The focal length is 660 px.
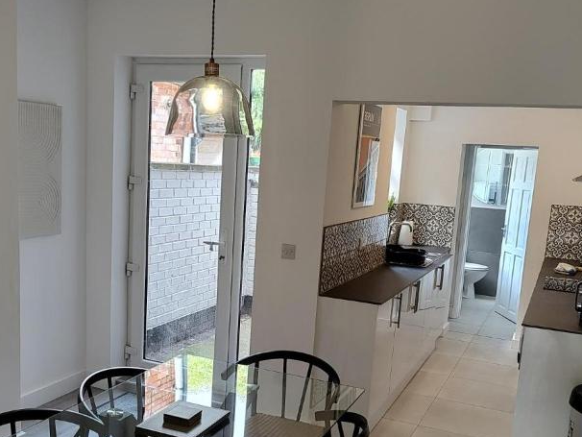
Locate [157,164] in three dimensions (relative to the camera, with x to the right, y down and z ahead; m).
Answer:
(-0.93, -0.37, 4.64)

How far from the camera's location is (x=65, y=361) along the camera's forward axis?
458 centimetres

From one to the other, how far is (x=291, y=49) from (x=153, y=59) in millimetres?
1107

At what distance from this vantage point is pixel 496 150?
753cm

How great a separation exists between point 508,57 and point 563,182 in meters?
3.19

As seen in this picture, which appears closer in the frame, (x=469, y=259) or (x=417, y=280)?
(x=417, y=280)

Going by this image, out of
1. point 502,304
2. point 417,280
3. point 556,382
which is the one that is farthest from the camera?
point 502,304

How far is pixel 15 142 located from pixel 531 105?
271 centimetres

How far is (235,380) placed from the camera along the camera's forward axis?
309 cm

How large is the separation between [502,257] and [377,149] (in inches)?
114

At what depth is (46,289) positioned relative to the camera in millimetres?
4326

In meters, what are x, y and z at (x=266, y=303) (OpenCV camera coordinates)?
(-0.16, 0.54, 4.15)

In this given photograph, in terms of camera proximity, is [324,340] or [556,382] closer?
[556,382]

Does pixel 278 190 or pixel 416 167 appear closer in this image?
pixel 278 190

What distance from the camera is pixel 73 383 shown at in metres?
4.65

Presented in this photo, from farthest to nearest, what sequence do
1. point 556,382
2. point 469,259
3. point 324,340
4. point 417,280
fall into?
point 469,259
point 417,280
point 324,340
point 556,382

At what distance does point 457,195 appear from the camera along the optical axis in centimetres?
685

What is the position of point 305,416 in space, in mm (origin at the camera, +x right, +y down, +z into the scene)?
(63, 834, 2734)

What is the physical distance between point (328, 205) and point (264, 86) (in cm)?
82

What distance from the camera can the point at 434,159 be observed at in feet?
22.6

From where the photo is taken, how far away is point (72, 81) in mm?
4436

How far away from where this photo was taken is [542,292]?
15.8ft

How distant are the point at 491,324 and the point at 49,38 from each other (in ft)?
17.7
